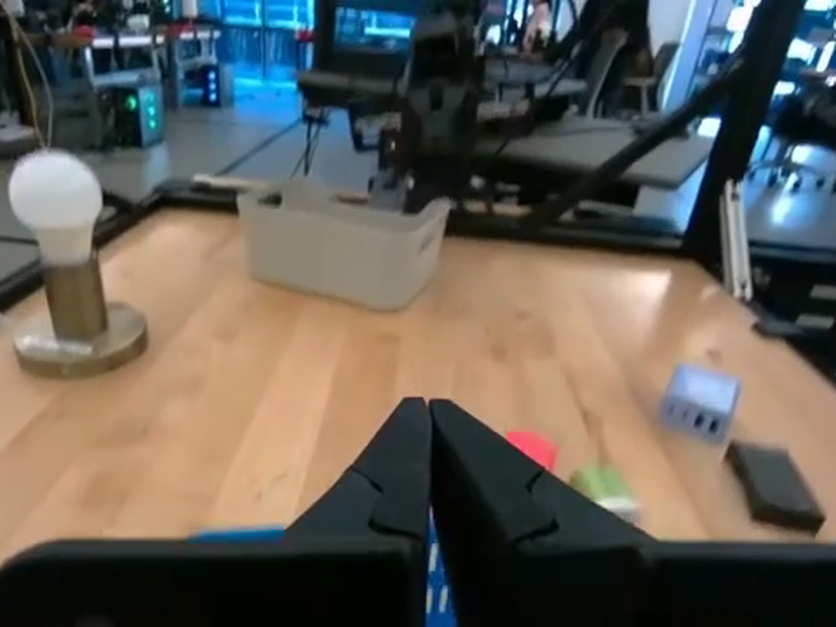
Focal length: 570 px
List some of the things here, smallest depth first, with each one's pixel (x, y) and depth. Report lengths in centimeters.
light bulb lamp: [54, 194], 38.1 cm
gray plastic bin: [298, 234], 54.7 cm
computer tower: [138, 110], 457.0 cm
computer tower: [215, 80], 510.8 cm

